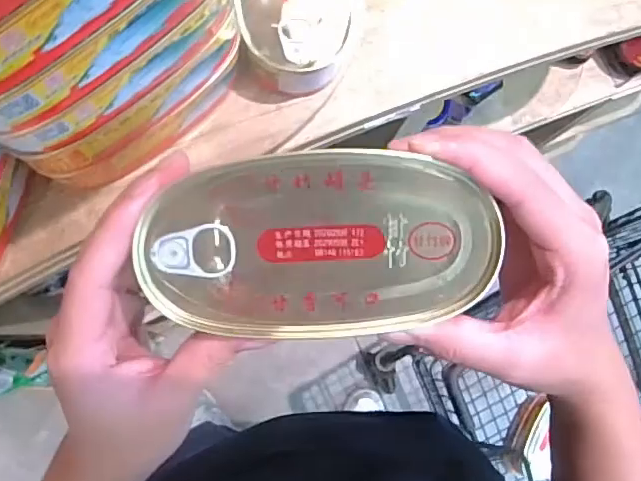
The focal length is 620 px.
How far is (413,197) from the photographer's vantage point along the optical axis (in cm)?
24.2

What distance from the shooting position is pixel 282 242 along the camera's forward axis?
240mm

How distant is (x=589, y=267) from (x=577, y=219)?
21 millimetres

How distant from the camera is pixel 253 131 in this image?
37.4cm

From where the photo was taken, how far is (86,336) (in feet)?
0.759

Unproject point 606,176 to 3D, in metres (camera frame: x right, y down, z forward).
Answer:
(0.788, -0.208, 1.564)

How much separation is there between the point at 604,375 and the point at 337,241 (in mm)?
150

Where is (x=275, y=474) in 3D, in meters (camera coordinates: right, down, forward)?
(-0.027, 0.153, 0.382)

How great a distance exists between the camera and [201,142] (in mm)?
376

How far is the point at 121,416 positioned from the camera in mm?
253

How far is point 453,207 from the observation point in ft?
0.800

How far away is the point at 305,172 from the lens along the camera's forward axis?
23.8 cm

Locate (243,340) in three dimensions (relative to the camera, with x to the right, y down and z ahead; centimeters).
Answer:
(-3.2, 4.2, 25.1)

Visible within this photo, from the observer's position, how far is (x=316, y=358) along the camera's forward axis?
1.439 m
